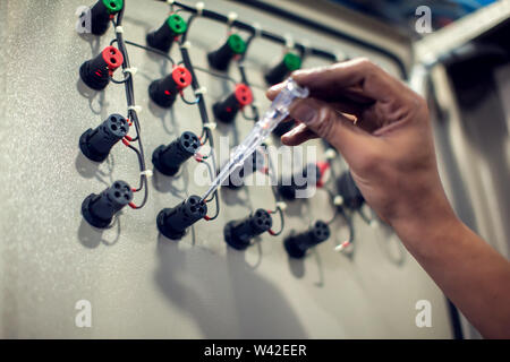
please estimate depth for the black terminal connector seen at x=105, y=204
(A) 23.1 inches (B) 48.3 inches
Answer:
A
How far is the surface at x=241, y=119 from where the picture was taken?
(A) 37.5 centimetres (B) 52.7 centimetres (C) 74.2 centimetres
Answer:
C
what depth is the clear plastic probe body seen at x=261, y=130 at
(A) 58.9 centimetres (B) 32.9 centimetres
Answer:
A
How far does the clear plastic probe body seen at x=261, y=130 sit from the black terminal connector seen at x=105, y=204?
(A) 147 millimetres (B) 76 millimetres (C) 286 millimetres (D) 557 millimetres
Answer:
A
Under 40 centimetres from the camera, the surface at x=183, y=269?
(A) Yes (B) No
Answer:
B
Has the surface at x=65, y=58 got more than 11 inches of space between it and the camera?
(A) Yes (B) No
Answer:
A
